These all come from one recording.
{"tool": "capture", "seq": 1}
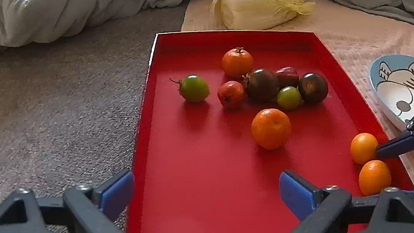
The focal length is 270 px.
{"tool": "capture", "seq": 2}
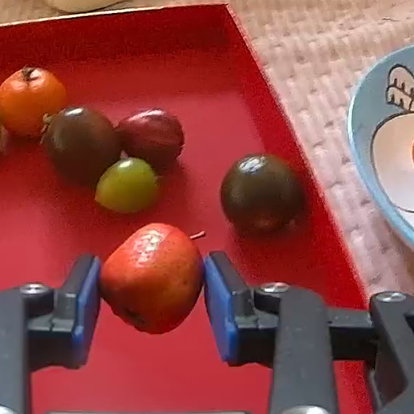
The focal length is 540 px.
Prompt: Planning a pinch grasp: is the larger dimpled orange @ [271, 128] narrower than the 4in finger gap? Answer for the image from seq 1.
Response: Yes

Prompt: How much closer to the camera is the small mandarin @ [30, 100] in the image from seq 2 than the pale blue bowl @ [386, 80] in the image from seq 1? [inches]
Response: 1.9

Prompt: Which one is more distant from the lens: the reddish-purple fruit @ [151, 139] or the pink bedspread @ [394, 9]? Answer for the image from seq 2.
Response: pink bedspread

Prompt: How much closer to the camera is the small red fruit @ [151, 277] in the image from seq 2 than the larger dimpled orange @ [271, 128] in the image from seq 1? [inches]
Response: 4.2

